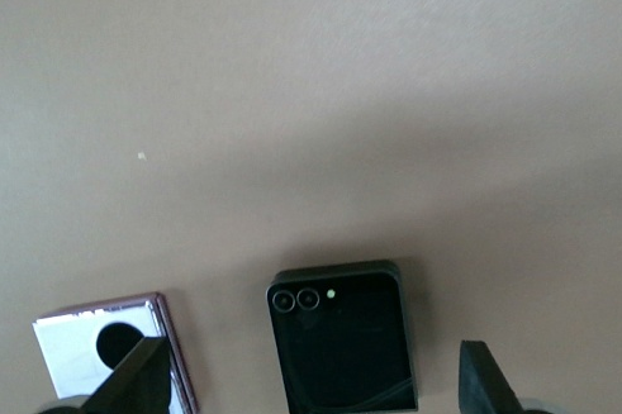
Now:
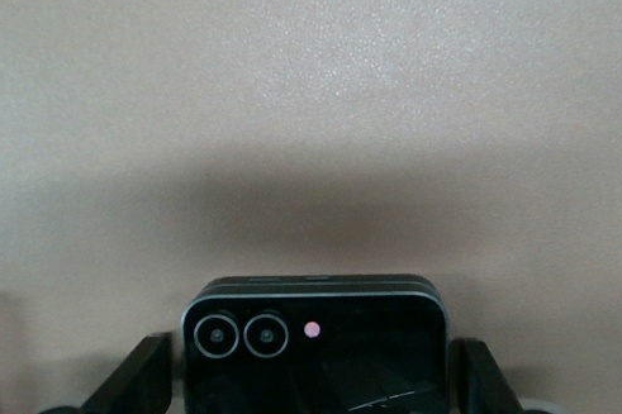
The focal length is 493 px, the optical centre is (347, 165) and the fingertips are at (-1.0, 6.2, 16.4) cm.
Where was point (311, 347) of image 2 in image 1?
[331, 303]
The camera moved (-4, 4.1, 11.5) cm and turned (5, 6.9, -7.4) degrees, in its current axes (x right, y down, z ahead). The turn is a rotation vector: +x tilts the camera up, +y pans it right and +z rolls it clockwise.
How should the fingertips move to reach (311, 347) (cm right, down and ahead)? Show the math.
Match in image 1: (331, 303)
Lens distortion: small
Corrected for the turn = (331, 303) rotated by (-5, -6.9, 7.4) degrees = (248, 346)
Shift in x = 248 - 311 = -63 px
Pixels from centre = 248 - 347 = -99 px
Depth = (focal length * move right - pixels from centre * move ahead) / shift = (493 * (-4) - (-99) * 11.5) / (-63) = (-1972 - (-1138.5)) / (-63) = -833.5 / (-63) = 13.2 cm
Right of the camera = (x - centre x) * depth / focal length = (311 - 347) * 13.2 / 493 = -1.0 cm
Down from the camera = (y - centre y) * depth / focal length = (347 - 165) * 13.2 / 493 = 4.9 cm
From the fingertips = (right, down, depth) - fingertips = (-1.0, 4.9, 13.2) - (-1.0, 6.2, 16.4) = (0.0, -1.3, -3.2) cm
If I closed now, would that point be between the fingertips? maybe
